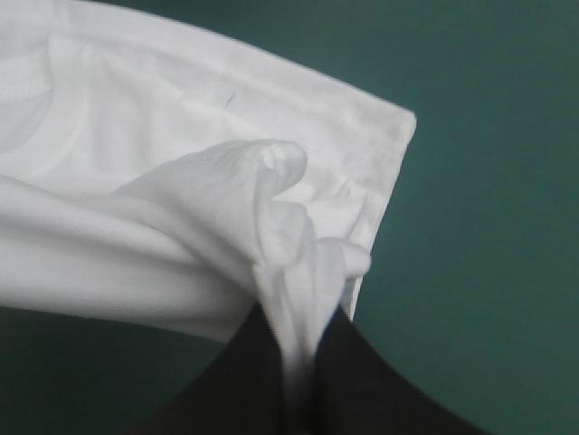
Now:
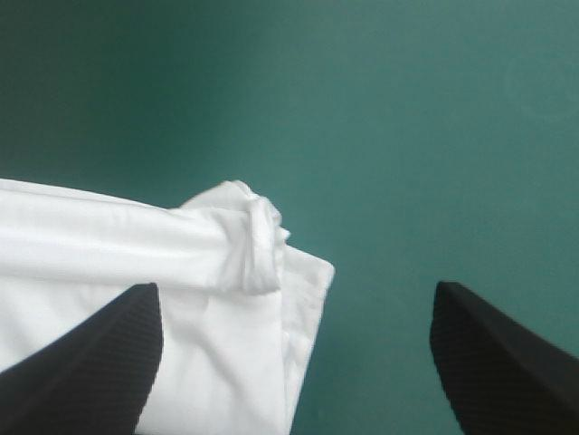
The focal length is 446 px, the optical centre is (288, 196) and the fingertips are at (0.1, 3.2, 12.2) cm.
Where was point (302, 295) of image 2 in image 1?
[380, 150]
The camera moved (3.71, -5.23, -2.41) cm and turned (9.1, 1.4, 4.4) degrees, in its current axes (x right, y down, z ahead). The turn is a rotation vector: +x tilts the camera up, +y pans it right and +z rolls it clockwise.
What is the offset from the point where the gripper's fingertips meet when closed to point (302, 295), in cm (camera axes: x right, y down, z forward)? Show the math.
In image 1: (380, 150)
Lens distortion: small
Without the rotation = (380, 150) rotated by (-9.1, -1.4, -4.4) degrees = (367, 215)
Disparity in y = 215 - 295 = -80 px
Pixels from centre = 215 - 196 = 19 px
Depth = (focal length * move down - pixels from centre * move ahead) / disparity = (446 * (-5.23) - 19 * (-2.41)) / (-80) = (-2332.58 - (-45.79)) / (-80) = -2286.79 / (-80) = 28.6 cm
Right of the camera = (x - centre x) * depth / focal length = (302 - 288) * 28.6 / 446 = 0.9 cm
Down from the camera = (y - centre y) * depth / focal length = (295 - 196) * 28.6 / 446 = 6.3 cm
From the fingertips = (right, down, depth) - fingertips = (0.9, 6.3, 28.6) - (0.1, 3.2, 12.2) = (0.8, 3.1, 16.4) cm
Is that point where the fingertips would close? no
